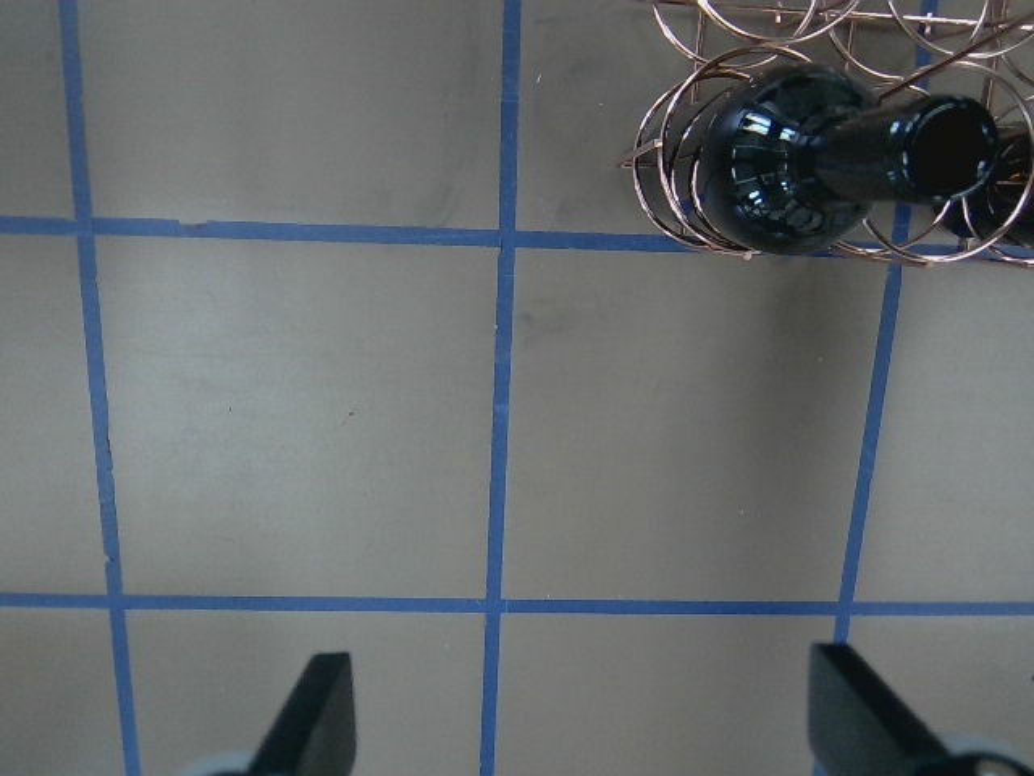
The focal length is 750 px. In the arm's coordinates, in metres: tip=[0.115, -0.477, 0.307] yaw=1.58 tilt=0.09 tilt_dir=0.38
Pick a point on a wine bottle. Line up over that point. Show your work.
Wine bottle: pixel (795, 152)
Spot straight below the gripper: (525, 397)
Error right in the image ≈ 0.088 m
Error up in the image ≈ 0.120 m
Image right, in the arm's axes = (cos(yaw), sin(yaw)) = (cos(1.58), sin(1.58)) = (-0.009, 1.000)
Image up, in the arm's axes = (-sin(yaw), cos(yaw)) = (-1.000, -0.009)
Move = error right × image right + error up × image up = 0.088 × (-0.009, 1.000) + 0.120 × (-1.000, -0.009) = (-0.121, 0.087) m
New position = tip + move = (0.115, -0.477) + (-0.121, 0.087) = (-0.006, -0.390) m
Distance to move = √((-0.121)² + 0.087²) = 0.149 m
Lined up before moving (within 0.02 m)? 0.149 ≥ 0.02, so no
